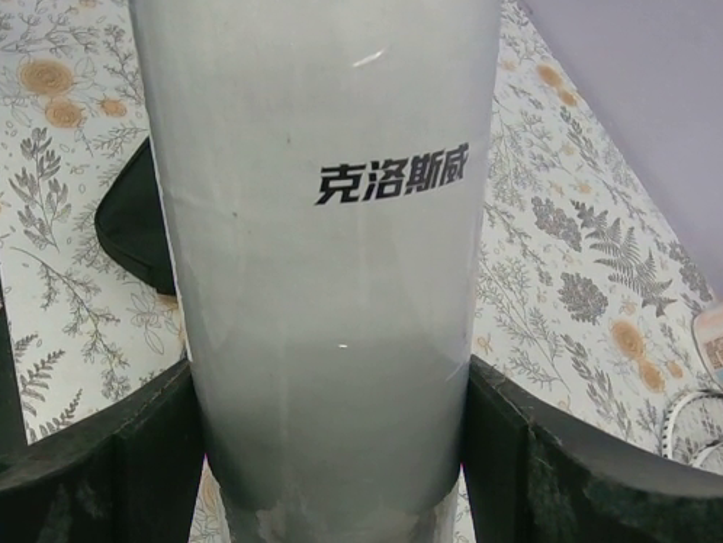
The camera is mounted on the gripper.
Prompt: How far back from the lens is the spot at [539, 182]?
Response: 64.3 cm

Prompt: What is the distance between the camera and the spot at [549, 141]?
Response: 69.3 cm

Prompt: Which lies at the greater depth: the spot at [95, 121] or the spot at [389, 267]?
Response: the spot at [95, 121]

